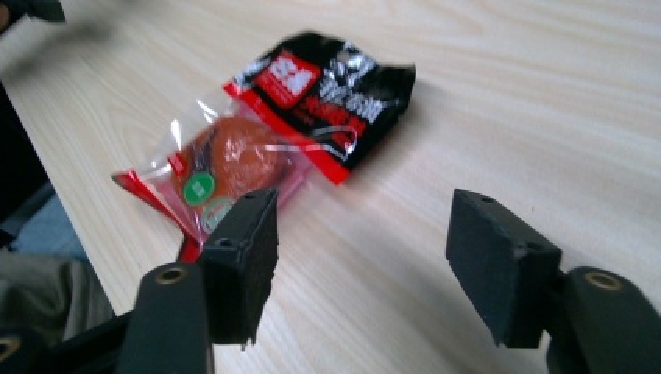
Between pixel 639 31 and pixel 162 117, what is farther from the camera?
pixel 162 117

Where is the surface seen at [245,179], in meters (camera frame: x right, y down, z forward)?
(-0.040, -0.004, 0.161)

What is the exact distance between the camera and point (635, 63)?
14.0 cm

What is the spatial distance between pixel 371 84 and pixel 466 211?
0.101m

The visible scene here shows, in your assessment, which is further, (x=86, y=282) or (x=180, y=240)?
(x=86, y=282)

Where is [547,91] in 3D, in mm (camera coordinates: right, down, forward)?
(97, -43, 149)

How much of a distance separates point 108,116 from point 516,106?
11.62 inches

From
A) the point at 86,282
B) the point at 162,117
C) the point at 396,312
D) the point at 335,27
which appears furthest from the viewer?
the point at 86,282

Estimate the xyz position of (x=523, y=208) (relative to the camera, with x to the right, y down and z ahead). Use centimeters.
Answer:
(7.6, 0.8, 13.1)

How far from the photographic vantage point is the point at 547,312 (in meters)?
0.069

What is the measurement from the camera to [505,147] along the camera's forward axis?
14.4cm

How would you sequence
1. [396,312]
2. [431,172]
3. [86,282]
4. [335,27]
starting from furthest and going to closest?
[86,282] > [335,27] > [431,172] > [396,312]

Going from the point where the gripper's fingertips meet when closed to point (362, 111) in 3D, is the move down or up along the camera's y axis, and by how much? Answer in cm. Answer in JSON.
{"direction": "up", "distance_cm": 4.6}

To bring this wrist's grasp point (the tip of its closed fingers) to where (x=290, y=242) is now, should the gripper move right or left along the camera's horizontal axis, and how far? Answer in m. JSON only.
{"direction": "left", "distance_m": 0.027}

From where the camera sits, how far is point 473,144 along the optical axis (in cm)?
15.1

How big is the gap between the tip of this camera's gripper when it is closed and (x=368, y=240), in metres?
0.039

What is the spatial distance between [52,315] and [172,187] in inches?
7.90

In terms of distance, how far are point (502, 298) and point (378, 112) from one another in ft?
0.351

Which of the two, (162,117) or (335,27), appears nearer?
(335,27)

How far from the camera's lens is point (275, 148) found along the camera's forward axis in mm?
168

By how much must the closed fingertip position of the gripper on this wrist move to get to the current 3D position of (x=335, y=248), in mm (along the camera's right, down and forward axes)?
(-6, 19, 39)

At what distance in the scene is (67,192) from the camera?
0.247 meters

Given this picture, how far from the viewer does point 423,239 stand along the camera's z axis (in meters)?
0.139

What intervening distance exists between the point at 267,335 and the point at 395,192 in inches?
3.31

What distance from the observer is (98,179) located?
240 millimetres

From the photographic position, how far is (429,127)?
162 mm

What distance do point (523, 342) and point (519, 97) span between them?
0.388ft
